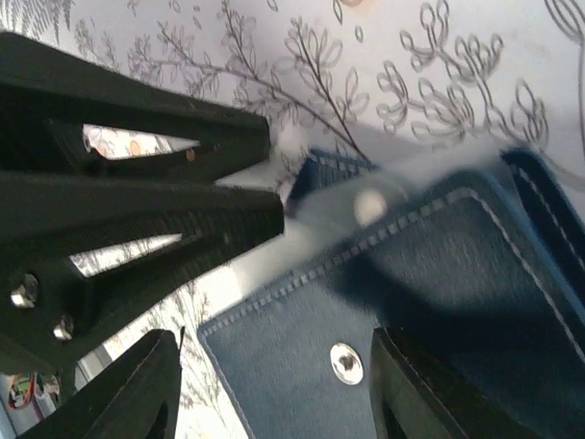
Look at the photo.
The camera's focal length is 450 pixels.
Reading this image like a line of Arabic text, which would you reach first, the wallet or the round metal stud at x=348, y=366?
the wallet

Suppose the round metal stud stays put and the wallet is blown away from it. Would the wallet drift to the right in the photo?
yes

